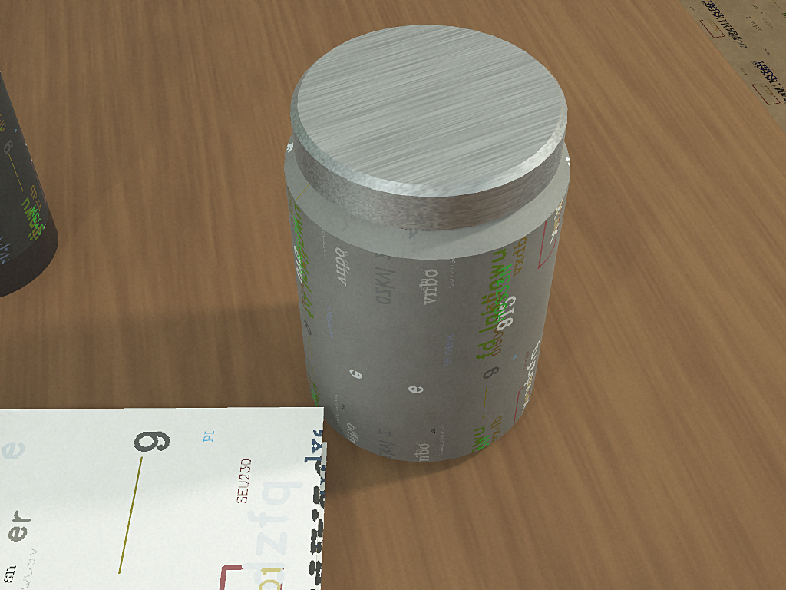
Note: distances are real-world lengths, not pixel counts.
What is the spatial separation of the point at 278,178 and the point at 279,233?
3.4cm

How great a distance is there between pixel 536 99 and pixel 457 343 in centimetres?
6.8

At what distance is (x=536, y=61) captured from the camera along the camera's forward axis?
0.262 metres

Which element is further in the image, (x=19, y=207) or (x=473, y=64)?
(x=19, y=207)

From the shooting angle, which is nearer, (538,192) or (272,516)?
(538,192)

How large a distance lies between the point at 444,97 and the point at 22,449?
0.165 metres

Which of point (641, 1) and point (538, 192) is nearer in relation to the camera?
point (538, 192)

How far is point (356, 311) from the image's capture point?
0.860ft

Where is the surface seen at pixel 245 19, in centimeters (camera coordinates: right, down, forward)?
(-7.5, -14.0, 49.1)

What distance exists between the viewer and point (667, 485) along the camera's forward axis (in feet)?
1.015

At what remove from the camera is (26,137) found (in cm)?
42.8

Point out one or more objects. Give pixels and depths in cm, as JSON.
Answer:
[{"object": "jar", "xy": [425, 234], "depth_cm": 24.0}]

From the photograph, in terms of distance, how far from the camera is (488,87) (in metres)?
0.254

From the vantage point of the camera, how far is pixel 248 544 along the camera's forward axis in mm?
273

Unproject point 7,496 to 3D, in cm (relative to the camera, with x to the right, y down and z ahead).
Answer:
(-11.3, 5.9, 28.4)

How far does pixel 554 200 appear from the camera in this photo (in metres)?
0.253

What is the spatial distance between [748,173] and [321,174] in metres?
0.241

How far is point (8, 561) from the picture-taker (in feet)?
0.886
